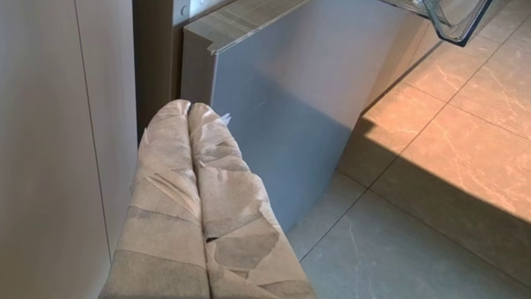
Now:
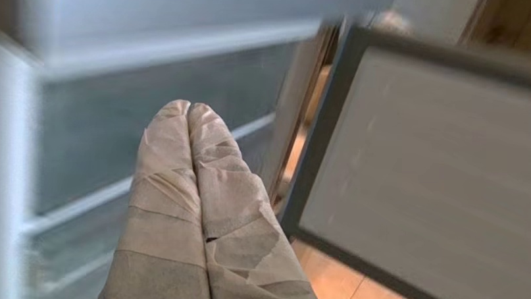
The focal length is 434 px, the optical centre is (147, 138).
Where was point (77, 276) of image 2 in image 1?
out of view
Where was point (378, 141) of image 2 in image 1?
out of view
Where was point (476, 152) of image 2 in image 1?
out of view
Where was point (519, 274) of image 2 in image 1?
out of view
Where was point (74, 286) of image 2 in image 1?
out of view
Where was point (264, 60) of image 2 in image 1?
out of view
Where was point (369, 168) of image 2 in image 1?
out of view
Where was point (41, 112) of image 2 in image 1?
out of view
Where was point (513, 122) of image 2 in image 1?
out of view
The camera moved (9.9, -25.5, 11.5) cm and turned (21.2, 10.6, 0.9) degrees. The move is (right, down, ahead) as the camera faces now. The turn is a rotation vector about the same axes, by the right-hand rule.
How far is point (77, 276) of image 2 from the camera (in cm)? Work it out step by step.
Match in image 1: out of view, so can't triangulate
Depth ≈ 44.7 cm
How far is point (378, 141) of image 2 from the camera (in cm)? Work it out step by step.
Match in image 1: out of view, so can't triangulate
Depth ≈ 57.9 cm
